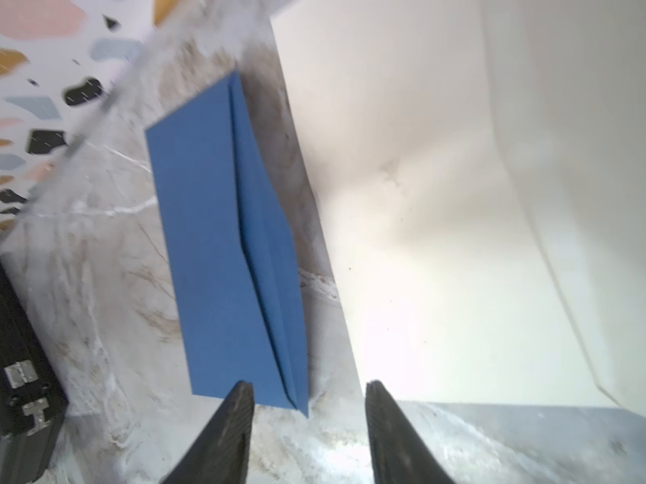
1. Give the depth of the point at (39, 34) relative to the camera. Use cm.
about 20.5 cm
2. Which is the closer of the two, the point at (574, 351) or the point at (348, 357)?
the point at (574, 351)
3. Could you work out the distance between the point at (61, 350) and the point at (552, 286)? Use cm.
about 52.2 cm
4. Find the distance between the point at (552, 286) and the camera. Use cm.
about 11.8 cm
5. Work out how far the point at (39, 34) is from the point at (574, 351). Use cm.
about 39.5 cm
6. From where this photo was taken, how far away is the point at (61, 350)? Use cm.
about 35.3 cm
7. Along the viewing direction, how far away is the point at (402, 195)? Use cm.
about 14.1 cm
